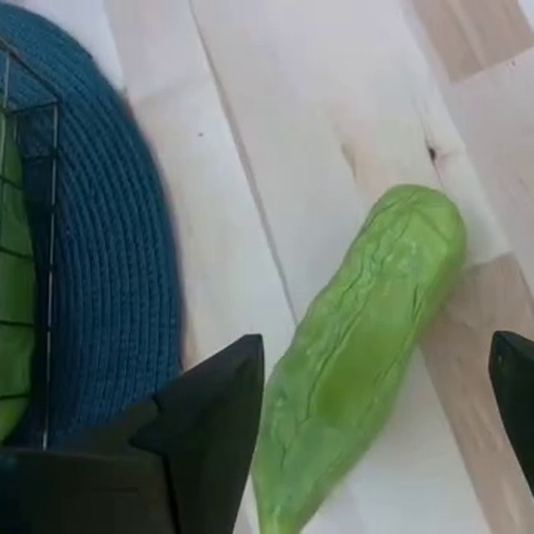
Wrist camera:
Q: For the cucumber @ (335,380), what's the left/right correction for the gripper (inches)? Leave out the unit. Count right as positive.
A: -0.4
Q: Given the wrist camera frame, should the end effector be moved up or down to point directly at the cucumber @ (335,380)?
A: down
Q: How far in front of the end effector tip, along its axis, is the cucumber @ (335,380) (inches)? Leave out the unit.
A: 1.4
